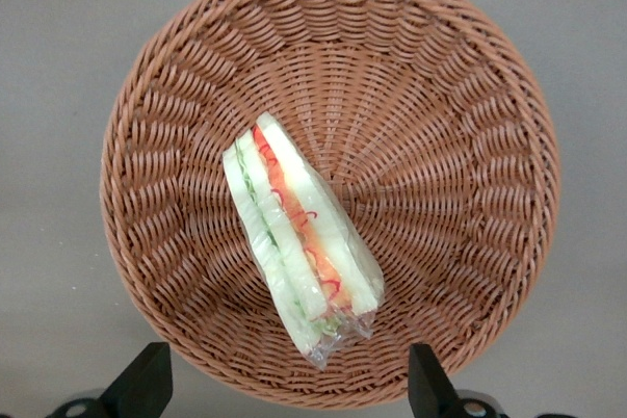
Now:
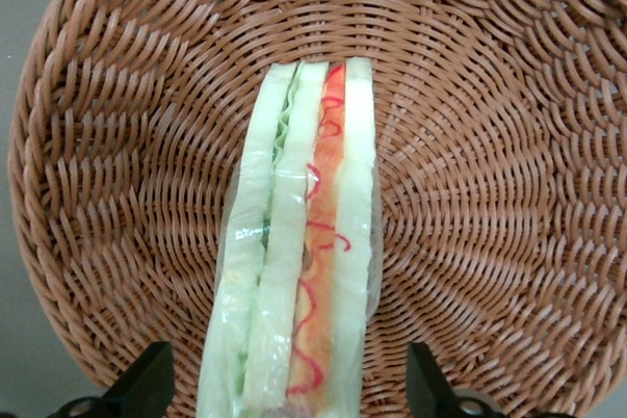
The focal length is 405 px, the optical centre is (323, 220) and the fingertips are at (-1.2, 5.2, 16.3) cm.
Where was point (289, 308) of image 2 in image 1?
[306, 265]
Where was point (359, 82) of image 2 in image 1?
[269, 128]
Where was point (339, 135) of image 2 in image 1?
[276, 163]
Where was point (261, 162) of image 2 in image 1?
[248, 207]
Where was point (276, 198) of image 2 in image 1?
[266, 218]
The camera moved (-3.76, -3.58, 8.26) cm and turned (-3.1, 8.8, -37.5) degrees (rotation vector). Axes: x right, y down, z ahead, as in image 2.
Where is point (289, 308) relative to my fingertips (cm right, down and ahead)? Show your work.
In image 1: (306, 265)
Lens distortion: small
Without the rotation = (306, 265) rotated by (3.1, -8.8, 37.5) degrees = (230, 205)
Disparity in y = 205 − 308 = -103 px
Pixels from centre = 205 − 220 = -15 px
Depth = (focal length × move down − pixels from centre × move ahead) / disparity = (405 × (-3.58) − (-15) × 8.26) / (-103) = (-1449.9 − (-123.9)) / (-103) = -1326 / (-103) = 12.9 cm
Right of the camera = (x − centre x) × depth / focal length = (289 − 323) × 12.9 / 405 = -1.1 cm
Down from the camera = (y − centre y) × depth / focal length = (308 − 220) × 12.9 / 405 = 2.8 cm
From the fingertips = (right, down, depth) − fingertips = (-1.1, 2.8, 12.9) − (-1.2, 5.2, 16.3) = (0.1, -2.4, -3.4) cm
Is that point where the fingertips would close? no
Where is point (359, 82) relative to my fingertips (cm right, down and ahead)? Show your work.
In image 1: (269, 128)
Lens distortion: small
Without the rotation = (269, 128) rotated by (3.1, -8.8, 37.5) degrees = (285, 70)
Disparity in x = 285 − 359 = -74 px
Pixels from centre = 285 − 323 = -38 px
Depth = (focal length × move right − pixels from centre × move ahead) / disparity = (405 × (-3.76) − (-38) × 8.26) / (-74) = (-1522.8 − (-313.88)) / (-74) = -1208.92 / (-74) = 16.3 cm
Right of the camera = (x − centre x) × depth / focal length = (359 − 323) × 16.3 / 405 = 1.4 cm
Down from the camera = (y − centre y) × depth / focal length = (82 − 220) × 16.3 / 405 = -5.6 cm
From the fingertips = (right, down, depth) − fingertips = (1.4, -5.6, 16.3) − (-1.2, 5.2, 16.3) = (2.6, -10.8, 0.0) cm
Is that point where the fingertips would close? no
